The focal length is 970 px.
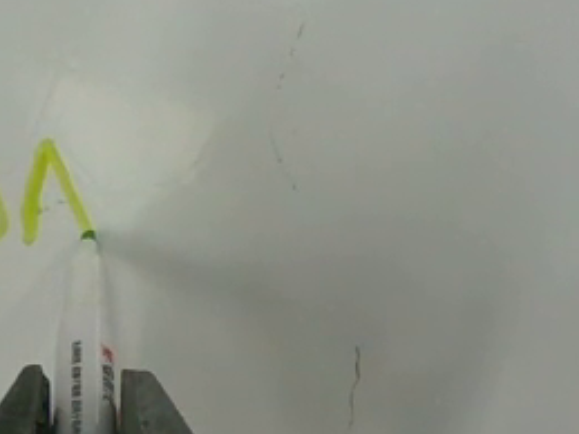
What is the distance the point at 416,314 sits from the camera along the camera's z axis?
0.190m

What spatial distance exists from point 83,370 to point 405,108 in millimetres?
78

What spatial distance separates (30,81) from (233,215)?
0.047 meters

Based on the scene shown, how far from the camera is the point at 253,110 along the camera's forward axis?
17.9 cm

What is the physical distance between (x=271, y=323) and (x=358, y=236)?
0.026 metres

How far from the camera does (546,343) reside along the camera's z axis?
0.188 meters

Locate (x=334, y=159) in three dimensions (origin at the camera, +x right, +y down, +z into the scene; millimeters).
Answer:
(7, -10, 181)

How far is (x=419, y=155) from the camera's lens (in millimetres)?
178

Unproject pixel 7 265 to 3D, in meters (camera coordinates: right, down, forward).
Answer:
(-0.060, 0.010, 0.199)

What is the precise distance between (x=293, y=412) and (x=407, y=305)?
0.034 m

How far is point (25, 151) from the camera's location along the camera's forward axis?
18.8 centimetres

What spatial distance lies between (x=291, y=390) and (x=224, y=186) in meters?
0.045

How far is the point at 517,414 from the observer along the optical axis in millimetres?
194

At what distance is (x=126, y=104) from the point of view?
18.2cm

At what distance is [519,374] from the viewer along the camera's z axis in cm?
19.1

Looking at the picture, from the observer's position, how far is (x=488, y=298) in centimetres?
18.6

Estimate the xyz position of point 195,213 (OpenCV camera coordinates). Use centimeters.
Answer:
(-1.9, -0.1, 18.8)

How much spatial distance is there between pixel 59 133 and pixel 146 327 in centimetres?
4.4
